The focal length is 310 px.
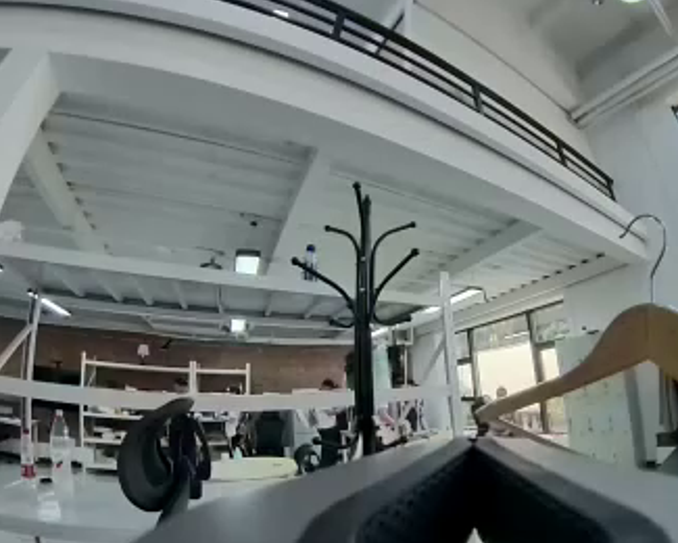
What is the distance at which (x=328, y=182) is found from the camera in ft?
7.564

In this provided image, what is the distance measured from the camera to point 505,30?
294.0 centimetres

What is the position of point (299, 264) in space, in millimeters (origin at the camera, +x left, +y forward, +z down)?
(106, 887, -19)

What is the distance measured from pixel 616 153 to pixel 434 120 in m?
3.307

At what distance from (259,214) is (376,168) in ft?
4.358

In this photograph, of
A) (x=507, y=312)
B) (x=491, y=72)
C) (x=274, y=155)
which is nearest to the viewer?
(x=274, y=155)

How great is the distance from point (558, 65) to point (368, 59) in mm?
3738

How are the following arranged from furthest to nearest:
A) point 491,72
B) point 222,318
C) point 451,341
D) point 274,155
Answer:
point 491,72 > point 274,155 > point 222,318 > point 451,341

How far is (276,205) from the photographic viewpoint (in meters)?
2.609

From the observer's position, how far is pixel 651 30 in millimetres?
2154

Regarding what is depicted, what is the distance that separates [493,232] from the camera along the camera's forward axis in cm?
279.6

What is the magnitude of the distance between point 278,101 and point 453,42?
8.494 feet

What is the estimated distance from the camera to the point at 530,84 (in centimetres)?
312.1

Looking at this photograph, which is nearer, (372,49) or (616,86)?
(372,49)

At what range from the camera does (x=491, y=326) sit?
498.7 cm

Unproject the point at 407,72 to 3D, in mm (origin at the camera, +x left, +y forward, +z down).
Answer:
(-417, 2145, -1511)

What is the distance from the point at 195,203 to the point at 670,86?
5.519 m

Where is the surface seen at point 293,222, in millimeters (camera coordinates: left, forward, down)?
(346, 2458, -361)

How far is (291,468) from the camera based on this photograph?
2.914 m

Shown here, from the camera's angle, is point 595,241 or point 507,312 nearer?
point 595,241

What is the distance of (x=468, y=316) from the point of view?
5026 mm

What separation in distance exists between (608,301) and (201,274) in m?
4.098

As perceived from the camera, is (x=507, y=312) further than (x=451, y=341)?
Yes
